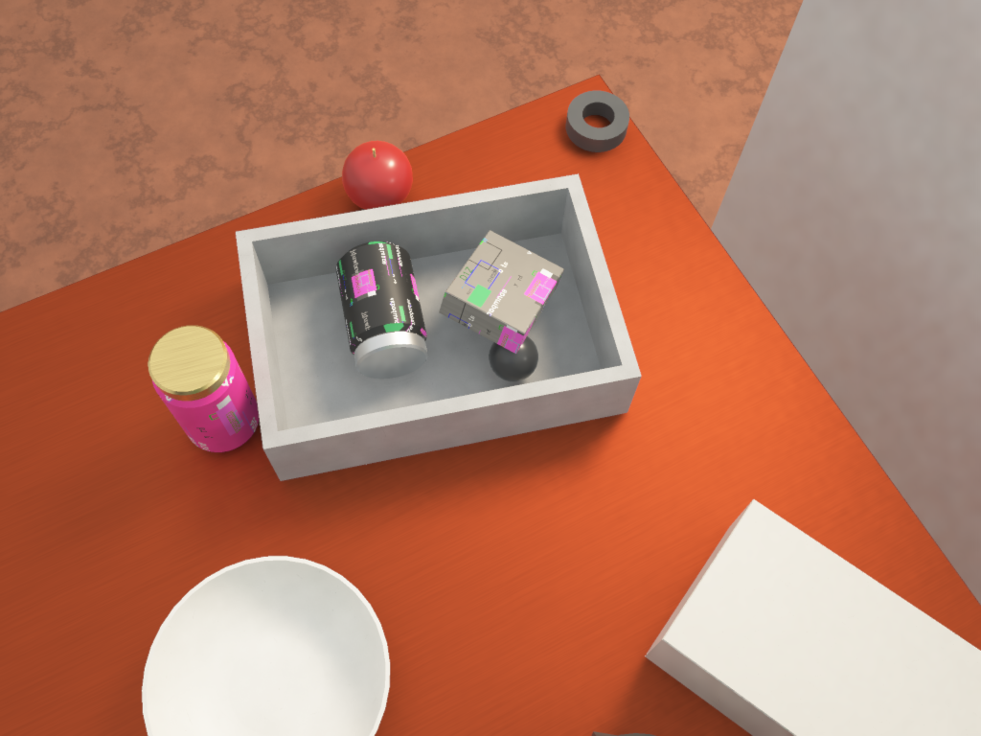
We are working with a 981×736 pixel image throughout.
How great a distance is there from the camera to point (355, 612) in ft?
2.432

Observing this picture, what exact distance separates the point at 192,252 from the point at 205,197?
966mm

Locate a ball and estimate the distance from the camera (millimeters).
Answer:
[513,361], 819 millimeters

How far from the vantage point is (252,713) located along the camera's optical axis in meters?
0.731

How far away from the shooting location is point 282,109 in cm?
190.7

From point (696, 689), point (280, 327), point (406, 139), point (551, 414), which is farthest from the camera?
point (406, 139)

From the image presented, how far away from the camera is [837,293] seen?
1.274 meters

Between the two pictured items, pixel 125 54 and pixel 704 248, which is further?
pixel 125 54

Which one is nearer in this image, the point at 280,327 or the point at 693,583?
the point at 693,583

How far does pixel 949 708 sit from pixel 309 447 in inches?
19.54

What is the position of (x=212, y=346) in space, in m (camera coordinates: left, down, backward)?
(0.208, -0.016, -0.731)

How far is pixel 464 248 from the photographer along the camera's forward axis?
907 millimetres

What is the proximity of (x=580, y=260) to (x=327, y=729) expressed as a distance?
43.6cm

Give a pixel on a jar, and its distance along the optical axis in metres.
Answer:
(204, 388), 0.718 metres

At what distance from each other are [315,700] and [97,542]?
0.724 feet

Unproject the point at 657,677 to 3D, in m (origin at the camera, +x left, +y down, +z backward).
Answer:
(-0.128, 0.237, -0.753)

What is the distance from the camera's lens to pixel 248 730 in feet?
2.382

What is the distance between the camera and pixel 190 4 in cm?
201.9

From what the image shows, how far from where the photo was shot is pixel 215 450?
32.04 inches
